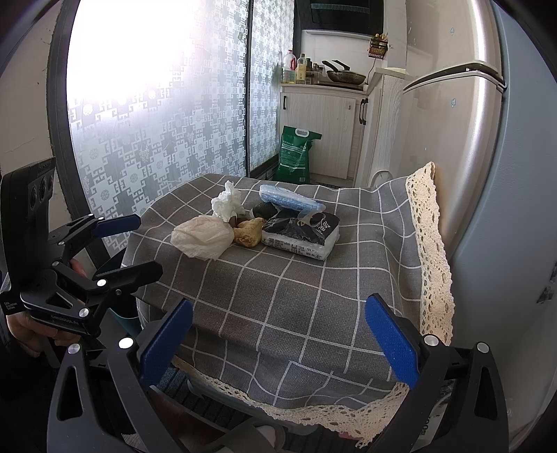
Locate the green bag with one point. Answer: x=296, y=156
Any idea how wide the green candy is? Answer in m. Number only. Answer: Not found
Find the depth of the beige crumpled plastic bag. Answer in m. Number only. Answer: 0.19
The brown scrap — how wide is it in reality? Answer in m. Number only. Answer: 0.03
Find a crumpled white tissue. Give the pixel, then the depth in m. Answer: x=226, y=204, 0.23 m
